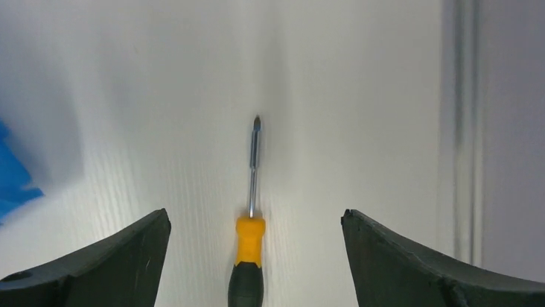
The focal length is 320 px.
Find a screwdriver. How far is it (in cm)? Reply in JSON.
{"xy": [246, 279], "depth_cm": 27.6}
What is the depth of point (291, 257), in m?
0.308
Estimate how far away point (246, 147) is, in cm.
28.6
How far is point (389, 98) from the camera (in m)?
0.294
